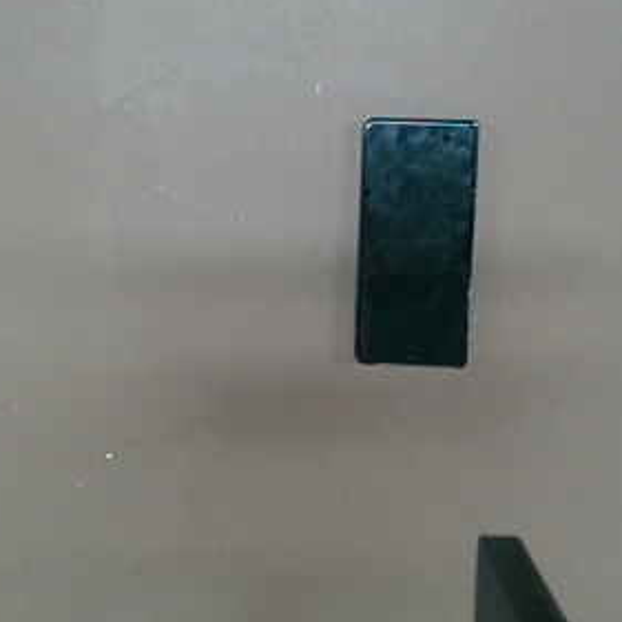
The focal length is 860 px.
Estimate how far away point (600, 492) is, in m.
0.570
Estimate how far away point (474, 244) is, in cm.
54.8
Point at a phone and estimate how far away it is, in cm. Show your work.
Pixel: (419, 162)
Endpoints: (412, 363), (420, 119)
Size in pixels = √((420 - 412)² + (363 - 119)²) = 244 px
Actual size ≈ 15.5 cm
Distance from the camera = focal length · actual size / size in pixels = 860 · 15.5 / 244 = 54.6 cm
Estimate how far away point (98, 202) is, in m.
0.547
